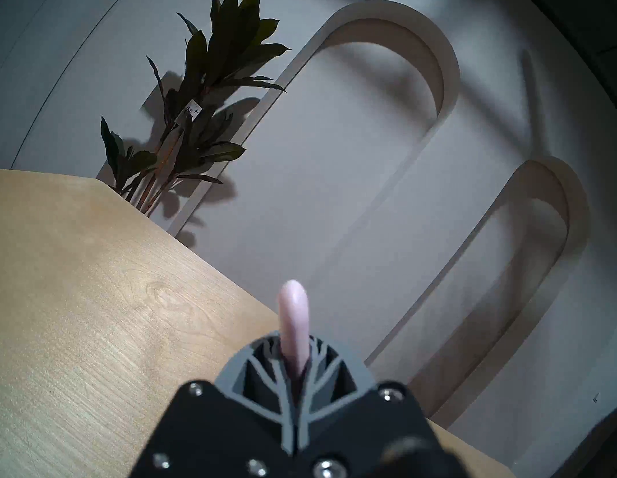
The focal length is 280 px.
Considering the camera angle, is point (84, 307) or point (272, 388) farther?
point (84, 307)

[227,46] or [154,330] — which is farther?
[227,46]

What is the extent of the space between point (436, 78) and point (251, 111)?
3.816 ft

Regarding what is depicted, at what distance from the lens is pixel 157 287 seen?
1.096 feet

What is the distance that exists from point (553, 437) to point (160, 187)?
3.877 meters

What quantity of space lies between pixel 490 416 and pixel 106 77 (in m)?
3.626

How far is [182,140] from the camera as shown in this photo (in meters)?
1.397

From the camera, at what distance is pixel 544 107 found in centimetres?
153.0

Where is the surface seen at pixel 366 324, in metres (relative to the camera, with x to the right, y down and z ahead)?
(0.371, 0.539, 1.719)

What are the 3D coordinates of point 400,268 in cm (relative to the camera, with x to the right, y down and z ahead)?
(55.9, 17.8, 167.4)

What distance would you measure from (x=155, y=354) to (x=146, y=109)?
173.1 cm

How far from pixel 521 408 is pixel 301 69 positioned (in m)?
2.914

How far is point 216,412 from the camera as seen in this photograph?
67 mm

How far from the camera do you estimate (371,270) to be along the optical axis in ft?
5.501

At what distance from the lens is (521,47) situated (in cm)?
147.3

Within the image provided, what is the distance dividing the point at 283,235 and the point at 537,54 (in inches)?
80.41

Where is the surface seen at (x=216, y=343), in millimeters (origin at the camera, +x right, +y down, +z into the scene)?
(-109, 123, 317)

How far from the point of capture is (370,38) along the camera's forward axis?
1.647 metres

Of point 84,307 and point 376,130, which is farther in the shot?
point 376,130

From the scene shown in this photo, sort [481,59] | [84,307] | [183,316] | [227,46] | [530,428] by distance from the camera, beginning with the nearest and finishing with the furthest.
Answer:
[84,307]
[183,316]
[227,46]
[481,59]
[530,428]

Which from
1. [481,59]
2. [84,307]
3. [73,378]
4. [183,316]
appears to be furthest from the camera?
[481,59]

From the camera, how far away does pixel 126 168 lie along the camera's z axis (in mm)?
1181

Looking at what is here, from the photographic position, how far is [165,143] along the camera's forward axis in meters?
1.439
